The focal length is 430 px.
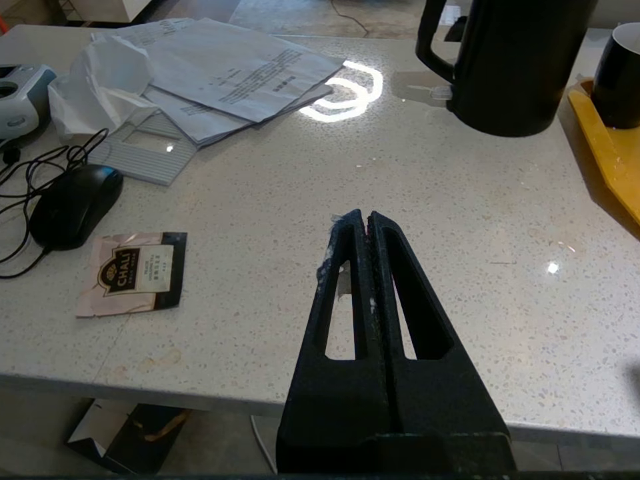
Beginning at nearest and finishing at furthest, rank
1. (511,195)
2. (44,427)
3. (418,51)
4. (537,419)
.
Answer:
(537,419) → (511,195) → (418,51) → (44,427)

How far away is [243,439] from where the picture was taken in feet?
3.38

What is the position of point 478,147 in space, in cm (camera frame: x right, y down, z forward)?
(19.3, -11.3, 52.6)

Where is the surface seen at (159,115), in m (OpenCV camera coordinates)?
(-0.210, -0.162, 0.566)

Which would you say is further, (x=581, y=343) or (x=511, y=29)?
(x=511, y=29)

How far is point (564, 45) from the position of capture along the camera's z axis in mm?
459

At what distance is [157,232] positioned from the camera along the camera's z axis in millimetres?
436

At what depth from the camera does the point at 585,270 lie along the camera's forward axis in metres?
0.41

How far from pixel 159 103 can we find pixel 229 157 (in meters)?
0.14

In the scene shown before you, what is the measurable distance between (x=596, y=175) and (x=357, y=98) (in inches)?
12.26

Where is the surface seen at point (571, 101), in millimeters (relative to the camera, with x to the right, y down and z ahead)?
(314, -173, 533)

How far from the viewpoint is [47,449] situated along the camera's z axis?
87.4 cm

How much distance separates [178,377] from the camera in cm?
35.0

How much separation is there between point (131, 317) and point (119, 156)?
0.719ft

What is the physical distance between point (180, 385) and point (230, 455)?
2.556 ft

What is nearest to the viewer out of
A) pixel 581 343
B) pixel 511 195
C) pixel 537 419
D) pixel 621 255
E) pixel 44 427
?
pixel 537 419

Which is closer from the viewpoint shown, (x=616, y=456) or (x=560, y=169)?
(x=616, y=456)

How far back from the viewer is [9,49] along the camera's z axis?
70.3 cm

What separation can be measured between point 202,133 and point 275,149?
0.298 ft

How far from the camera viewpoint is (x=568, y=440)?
0.33 m

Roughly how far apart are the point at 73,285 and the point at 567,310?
45.7cm

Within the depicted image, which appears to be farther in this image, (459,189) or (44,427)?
(44,427)

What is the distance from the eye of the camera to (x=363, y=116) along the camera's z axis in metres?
0.57
